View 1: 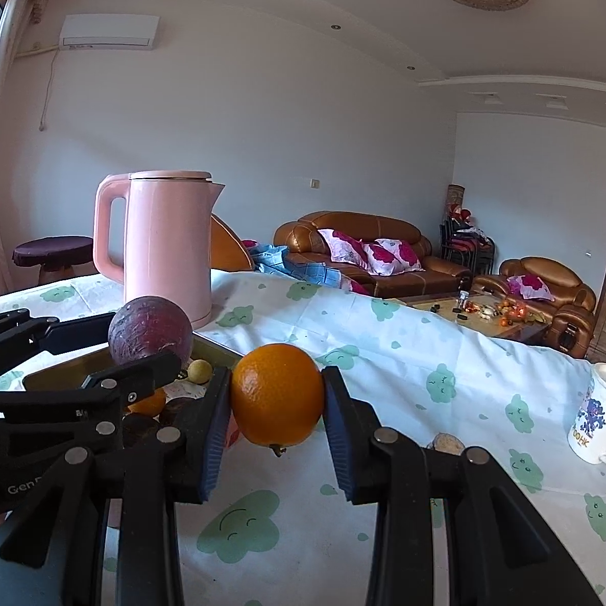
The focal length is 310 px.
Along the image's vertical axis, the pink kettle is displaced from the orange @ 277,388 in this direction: up.
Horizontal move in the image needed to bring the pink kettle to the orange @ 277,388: right.
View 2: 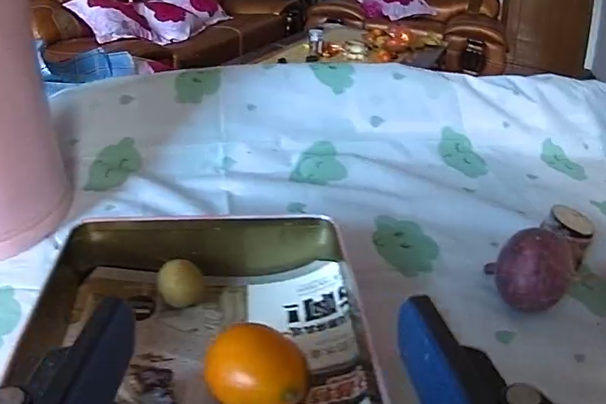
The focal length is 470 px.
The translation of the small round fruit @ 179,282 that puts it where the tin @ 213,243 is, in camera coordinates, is 17 mm right, 19 mm up and 19 mm forward.
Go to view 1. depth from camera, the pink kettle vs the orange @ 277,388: farther
